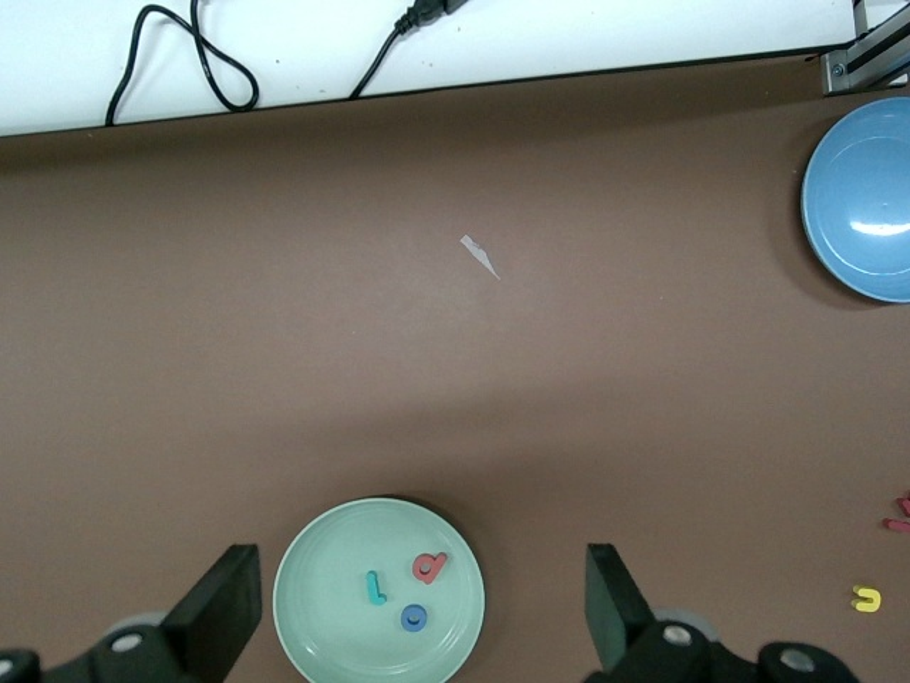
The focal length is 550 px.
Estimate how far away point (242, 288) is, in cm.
53.4
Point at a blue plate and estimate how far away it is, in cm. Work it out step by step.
Location: (858, 177)
Edges: (855, 110), (855, 289)
Apparent size = 289 - 110 = 179 px
Physical size: about 17.7 cm
Distance from the camera = focal length * physical size / apparent size = 550 * 17.7 / 179 = 54.4 cm
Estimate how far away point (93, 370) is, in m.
0.530
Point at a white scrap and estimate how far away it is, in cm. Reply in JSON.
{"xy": [469, 242], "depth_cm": 54.1}
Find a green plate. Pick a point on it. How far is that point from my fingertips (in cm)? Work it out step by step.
Where the fingertips would meet: at (424, 556), depth: about 16.4 cm
Green plate: at (346, 582), depth: about 53.1 cm
Forward = object depth - fingertip depth = 53.1 - 16.4 = 36.7 cm
Right of the fingertips: about -9.9 cm
Down from the fingertips: about 16.5 cm
Total distance = sqrt(forward^2 + right^2 + down^2) = sqrt(36.7^2 + (-9.9)^2 + 16.5^2) = 41.4 cm
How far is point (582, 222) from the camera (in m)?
0.544
